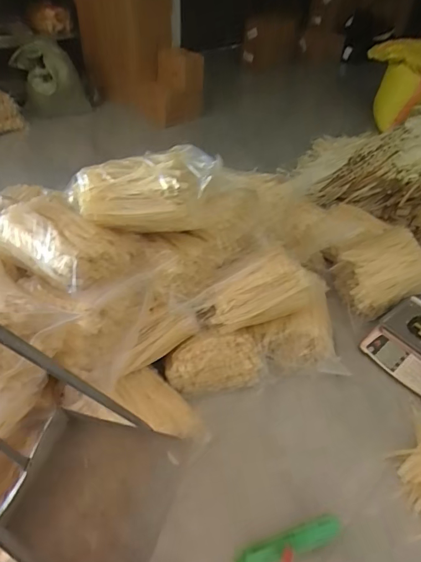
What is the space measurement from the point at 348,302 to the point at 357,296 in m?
0.07

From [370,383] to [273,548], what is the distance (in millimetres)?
709

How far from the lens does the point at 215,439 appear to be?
135.5 centimetres

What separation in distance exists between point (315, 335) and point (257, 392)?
11.68 inches

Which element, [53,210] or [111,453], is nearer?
[111,453]

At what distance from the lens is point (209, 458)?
1.32 metres

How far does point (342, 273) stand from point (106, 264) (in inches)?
42.13

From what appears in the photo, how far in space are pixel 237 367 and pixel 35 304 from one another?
0.74 meters

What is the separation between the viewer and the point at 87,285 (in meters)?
1.20

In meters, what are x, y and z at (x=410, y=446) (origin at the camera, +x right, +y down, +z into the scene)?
(0.658, 0.544, 1.327)

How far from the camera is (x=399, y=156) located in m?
2.20

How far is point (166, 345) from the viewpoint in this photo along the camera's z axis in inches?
54.44

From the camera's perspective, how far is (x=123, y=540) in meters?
0.73

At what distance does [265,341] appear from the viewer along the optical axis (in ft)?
4.83

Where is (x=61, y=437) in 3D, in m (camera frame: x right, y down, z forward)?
(-0.322, 0.339, 0.874)

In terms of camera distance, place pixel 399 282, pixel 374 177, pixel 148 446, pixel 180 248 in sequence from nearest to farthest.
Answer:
1. pixel 148 446
2. pixel 180 248
3. pixel 399 282
4. pixel 374 177

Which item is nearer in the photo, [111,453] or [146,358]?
[111,453]

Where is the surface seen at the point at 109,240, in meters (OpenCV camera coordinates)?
(-0.308, -0.123, 1.237)

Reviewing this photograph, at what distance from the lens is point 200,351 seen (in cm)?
139.0

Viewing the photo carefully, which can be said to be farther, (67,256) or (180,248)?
(180,248)

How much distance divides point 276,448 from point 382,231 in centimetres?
110.3

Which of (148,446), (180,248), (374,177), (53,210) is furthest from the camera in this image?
(374,177)

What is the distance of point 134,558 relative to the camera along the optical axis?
0.71m
